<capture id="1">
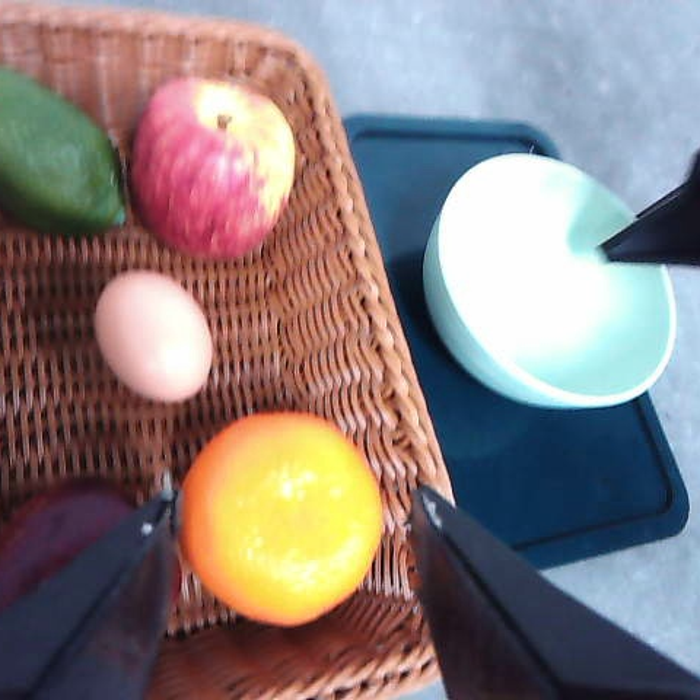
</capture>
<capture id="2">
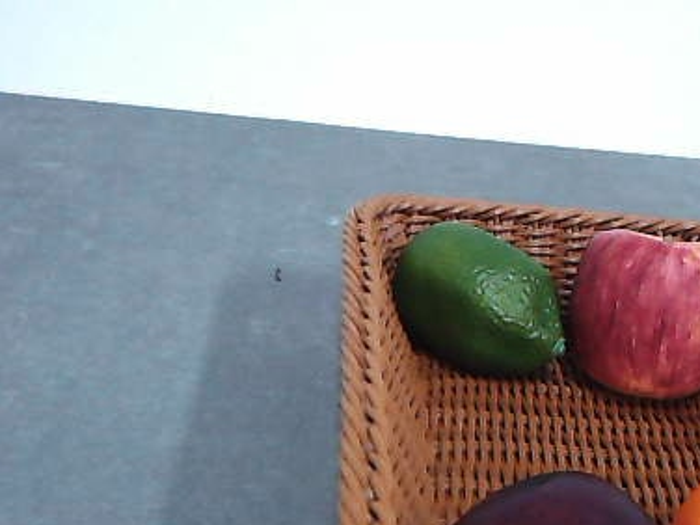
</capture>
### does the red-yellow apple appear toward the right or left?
right

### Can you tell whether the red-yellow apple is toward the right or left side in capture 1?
left

